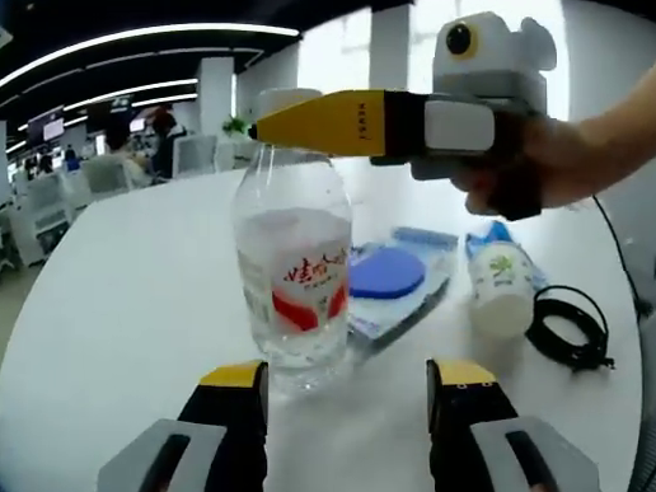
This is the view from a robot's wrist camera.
Please report the distance between the lens and the white table at (122, 317). Tell me briefly.
Answer: 215 mm, roughly.
Please report the distance between the lens and the surface at (130, 117). Tell me briefly.
Answer: 2180 mm, roughly.
Please report the distance between the lens and the surface at (221, 93). Tell me briefly.
Answer: 4638 mm, roughly.
Please report the distance between the lens and the surface at (120, 258). Tell me briefly.
Answer: 326 mm, roughly.
Please report the distance between the lens and the surface at (368, 345). Tell me briefly.
Answer: 206 mm, roughly.
Please report the distance between the lens and the surface at (362, 237). Tell me briefly.
Answer: 400 mm, roughly.
How far away does the surface at (482, 266) sit from the point where this was shot? Tell me briefly.
Answer: Roughly 224 mm from the viewpoint.
